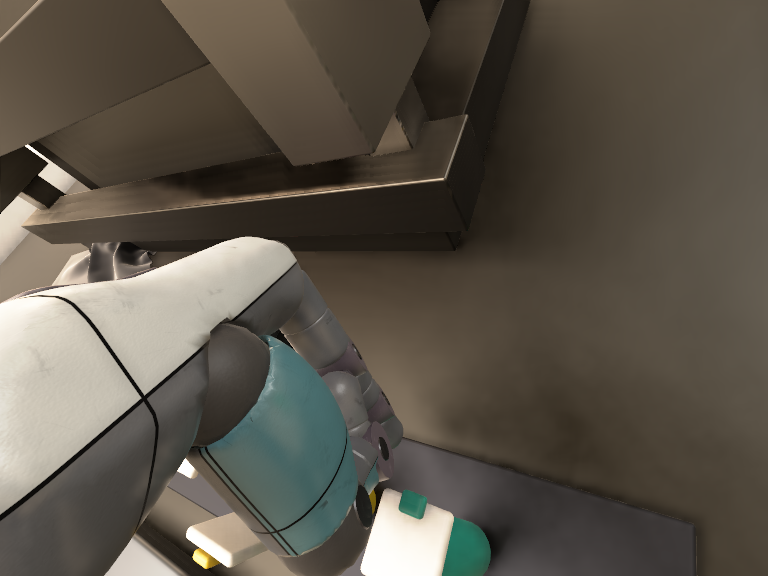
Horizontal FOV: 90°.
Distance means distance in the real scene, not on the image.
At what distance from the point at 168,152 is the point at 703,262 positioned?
51.4cm

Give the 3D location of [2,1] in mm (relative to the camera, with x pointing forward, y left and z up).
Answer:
(329, 327, 245)

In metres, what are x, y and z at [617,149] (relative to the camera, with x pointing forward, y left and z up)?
(0.308, -0.187, 0.111)

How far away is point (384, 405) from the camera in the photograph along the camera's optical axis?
0.187 m

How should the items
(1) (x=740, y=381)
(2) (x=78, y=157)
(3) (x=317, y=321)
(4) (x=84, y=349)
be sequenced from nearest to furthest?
(4) (x=84, y=349)
(3) (x=317, y=321)
(1) (x=740, y=381)
(2) (x=78, y=157)

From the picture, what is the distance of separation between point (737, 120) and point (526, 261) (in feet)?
0.581

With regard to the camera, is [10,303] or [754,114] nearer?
[10,303]

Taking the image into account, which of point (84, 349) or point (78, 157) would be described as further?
point (78, 157)

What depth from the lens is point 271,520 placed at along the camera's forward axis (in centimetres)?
9.7

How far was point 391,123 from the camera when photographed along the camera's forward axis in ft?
0.807

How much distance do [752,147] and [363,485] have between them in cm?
32.9

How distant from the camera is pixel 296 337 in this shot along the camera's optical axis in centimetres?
16.5

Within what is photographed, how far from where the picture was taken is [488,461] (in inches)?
8.99

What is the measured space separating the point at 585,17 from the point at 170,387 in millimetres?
538

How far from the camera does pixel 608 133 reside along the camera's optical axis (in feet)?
1.053

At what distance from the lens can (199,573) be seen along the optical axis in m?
0.256

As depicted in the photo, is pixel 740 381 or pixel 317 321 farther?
pixel 740 381

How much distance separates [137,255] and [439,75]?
50.2 centimetres

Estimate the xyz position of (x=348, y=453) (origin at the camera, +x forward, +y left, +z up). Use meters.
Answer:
(0.110, 0.010, -0.047)

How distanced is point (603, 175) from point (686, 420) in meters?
0.188

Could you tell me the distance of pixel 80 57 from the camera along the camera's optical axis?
0.240m

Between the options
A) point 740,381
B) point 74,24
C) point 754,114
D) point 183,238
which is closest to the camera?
point 740,381

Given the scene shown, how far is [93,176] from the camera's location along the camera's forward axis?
22.42 inches
